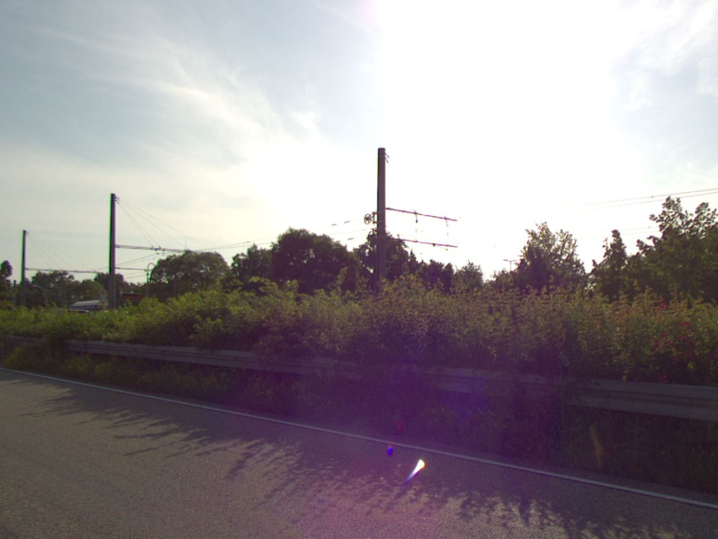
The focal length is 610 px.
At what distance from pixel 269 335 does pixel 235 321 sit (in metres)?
2.02

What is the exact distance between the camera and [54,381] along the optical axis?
13772mm

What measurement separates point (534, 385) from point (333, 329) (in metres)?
3.41

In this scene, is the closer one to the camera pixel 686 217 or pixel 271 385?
pixel 271 385

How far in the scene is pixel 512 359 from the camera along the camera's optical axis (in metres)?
6.60

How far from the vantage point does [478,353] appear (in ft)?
23.2

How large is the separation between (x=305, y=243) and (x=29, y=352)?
36.3 metres

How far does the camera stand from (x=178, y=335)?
40.1 ft

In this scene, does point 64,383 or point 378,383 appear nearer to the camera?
point 378,383

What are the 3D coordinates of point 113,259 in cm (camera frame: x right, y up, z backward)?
(-1995, 70, -5264)

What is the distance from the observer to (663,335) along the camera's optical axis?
19.2 ft

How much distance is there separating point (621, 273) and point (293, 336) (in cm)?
5050

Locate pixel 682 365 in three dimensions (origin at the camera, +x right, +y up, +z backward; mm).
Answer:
(3088, -886, -5540)

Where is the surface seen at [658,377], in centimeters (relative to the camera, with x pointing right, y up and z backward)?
(290, -101, -564)

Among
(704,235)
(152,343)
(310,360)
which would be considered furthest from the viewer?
(704,235)

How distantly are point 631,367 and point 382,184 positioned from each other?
26.3 m

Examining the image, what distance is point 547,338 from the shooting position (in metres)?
6.77

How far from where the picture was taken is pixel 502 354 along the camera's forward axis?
6559mm

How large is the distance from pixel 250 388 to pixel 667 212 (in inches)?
1922

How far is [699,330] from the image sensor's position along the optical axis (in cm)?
623

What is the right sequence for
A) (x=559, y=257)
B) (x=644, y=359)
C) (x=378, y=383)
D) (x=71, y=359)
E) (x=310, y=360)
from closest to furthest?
(x=644, y=359) → (x=378, y=383) → (x=310, y=360) → (x=71, y=359) → (x=559, y=257)

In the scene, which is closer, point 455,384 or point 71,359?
point 455,384

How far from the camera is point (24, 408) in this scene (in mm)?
9980
